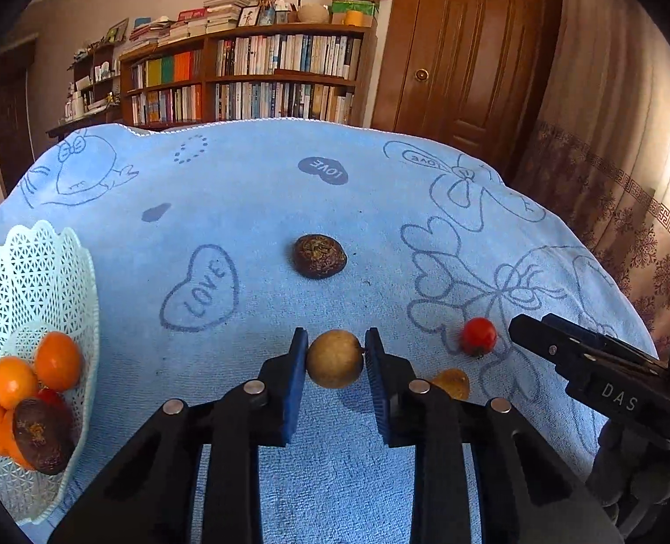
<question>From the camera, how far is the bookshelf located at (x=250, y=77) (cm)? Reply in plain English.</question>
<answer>The bookshelf located at (x=250, y=77) appears at a camera distance of 104.0 cm.</answer>
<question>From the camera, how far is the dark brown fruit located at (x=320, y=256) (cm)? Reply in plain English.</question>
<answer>The dark brown fruit located at (x=320, y=256) appears at a camera distance of 19.6 cm.</answer>
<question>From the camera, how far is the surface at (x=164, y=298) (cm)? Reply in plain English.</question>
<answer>The surface at (x=164, y=298) appears at a camera distance of 16.5 cm.</answer>
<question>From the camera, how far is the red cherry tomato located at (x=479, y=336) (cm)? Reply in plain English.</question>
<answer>The red cherry tomato located at (x=479, y=336) appears at a camera distance of 16.2 cm.</answer>
